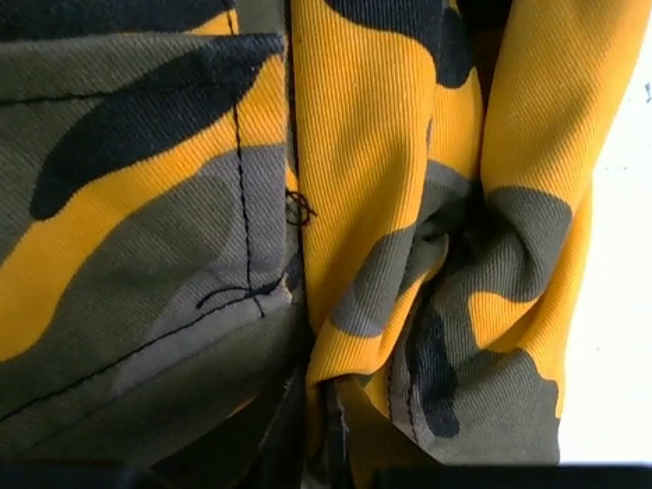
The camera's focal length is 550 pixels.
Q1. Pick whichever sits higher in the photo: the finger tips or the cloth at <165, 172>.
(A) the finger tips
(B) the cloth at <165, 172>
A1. B

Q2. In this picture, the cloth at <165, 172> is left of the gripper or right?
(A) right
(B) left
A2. B

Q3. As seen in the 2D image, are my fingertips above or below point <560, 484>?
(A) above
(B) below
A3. A

